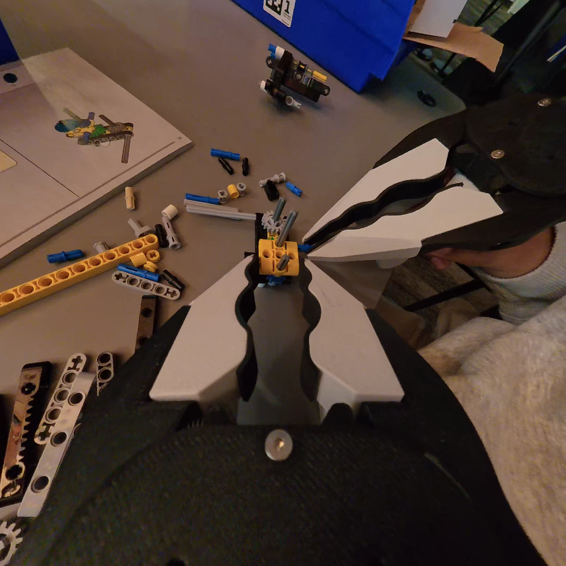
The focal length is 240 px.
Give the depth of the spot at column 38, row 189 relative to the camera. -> 147 mm
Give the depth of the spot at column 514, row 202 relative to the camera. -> 120 mm
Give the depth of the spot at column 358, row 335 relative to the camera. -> 82 mm
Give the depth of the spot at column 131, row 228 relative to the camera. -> 159 mm
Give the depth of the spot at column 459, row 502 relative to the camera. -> 43 mm
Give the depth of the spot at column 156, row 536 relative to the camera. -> 39 mm
